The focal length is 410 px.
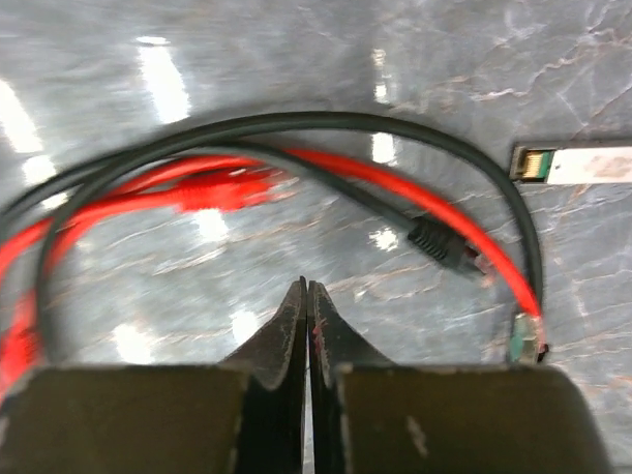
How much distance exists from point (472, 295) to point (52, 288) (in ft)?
0.61

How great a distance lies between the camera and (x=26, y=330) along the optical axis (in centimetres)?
17.7

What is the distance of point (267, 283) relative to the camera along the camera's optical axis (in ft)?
0.58

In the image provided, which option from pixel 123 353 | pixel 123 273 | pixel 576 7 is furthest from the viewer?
pixel 123 353

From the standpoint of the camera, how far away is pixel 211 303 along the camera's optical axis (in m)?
0.18

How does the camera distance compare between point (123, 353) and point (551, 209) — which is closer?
point (551, 209)

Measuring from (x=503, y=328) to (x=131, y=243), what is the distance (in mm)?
169

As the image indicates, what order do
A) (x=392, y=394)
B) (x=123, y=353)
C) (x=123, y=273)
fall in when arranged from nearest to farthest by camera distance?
(x=392, y=394) < (x=123, y=273) < (x=123, y=353)

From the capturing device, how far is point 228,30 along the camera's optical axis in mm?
126

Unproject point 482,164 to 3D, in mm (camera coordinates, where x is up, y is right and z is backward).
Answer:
(25, 57, -138)

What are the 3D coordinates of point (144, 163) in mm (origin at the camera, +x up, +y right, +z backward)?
(25, -59, -138)

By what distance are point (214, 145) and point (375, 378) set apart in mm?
120

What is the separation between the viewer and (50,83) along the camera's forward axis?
135 millimetres

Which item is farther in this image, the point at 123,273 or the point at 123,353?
the point at 123,353

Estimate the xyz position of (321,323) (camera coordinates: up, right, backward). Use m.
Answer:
(-0.021, 0.001, -0.101)

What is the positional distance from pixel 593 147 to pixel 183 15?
0.14 meters

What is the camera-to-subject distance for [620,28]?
0.12 meters

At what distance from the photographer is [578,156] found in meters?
0.14

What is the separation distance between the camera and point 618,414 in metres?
0.22

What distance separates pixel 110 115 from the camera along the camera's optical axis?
0.461ft

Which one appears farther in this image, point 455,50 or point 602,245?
point 602,245

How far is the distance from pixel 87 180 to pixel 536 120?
0.522 ft

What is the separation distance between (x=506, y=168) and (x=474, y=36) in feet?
0.16
